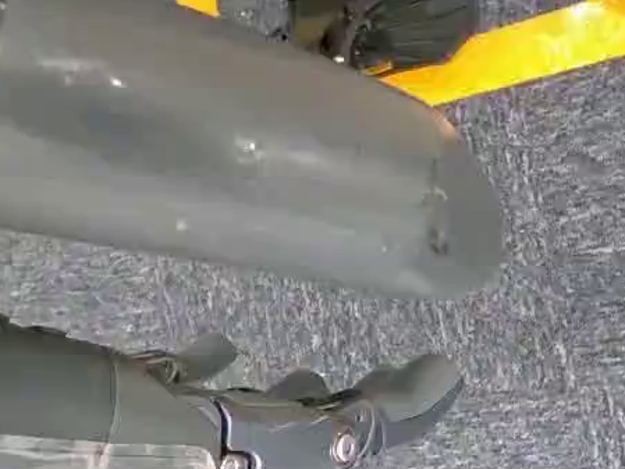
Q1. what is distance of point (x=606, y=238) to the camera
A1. Estimated at 54.0 centimetres.

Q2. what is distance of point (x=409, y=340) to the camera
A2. Estimated at 61.7 centimetres.

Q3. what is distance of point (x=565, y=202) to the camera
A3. Estimated at 55.2 centimetres.

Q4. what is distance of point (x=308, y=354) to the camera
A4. Estimated at 66.5 centimetres.

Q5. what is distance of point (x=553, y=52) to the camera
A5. Estimated at 55.2 centimetres.

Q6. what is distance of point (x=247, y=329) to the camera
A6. Estimated at 69.8 centimetres.

